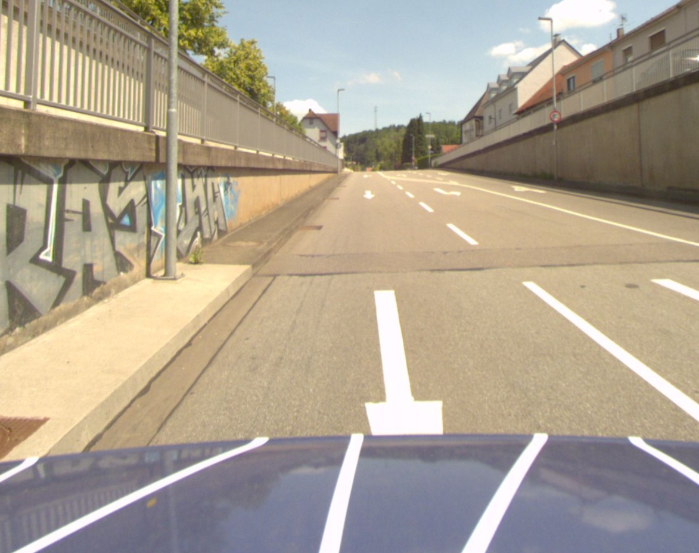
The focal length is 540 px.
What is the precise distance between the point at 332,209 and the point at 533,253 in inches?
392

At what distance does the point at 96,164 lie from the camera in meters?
5.13

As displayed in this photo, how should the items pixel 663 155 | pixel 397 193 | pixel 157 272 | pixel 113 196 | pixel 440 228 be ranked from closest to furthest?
pixel 113 196 < pixel 157 272 < pixel 440 228 < pixel 663 155 < pixel 397 193

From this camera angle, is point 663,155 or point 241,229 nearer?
point 241,229

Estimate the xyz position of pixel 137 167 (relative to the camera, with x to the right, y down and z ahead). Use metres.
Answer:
(-2.39, -1.24, 6.03)

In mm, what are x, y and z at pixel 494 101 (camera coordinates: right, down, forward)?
(17509, -21097, 62347)

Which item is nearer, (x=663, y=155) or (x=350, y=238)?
(x=350, y=238)

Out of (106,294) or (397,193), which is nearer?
(106,294)

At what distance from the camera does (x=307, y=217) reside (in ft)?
49.1

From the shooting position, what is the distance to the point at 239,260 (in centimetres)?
865

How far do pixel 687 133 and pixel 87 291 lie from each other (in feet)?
56.6

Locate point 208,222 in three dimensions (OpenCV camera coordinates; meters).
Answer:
(-2.40, -0.97, 9.30)

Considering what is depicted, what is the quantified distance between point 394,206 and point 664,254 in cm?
1080

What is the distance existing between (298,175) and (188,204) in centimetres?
1362

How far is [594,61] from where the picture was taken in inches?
1474

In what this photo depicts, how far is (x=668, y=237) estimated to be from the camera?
10452 millimetres

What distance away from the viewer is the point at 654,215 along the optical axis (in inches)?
543

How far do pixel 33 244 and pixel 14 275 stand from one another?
0.95 ft

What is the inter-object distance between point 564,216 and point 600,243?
14.6ft

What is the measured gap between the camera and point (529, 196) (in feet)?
67.2

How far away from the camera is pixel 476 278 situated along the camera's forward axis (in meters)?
7.66

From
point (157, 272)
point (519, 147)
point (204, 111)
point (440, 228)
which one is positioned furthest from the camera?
point (519, 147)

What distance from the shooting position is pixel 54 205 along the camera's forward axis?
4.67 meters
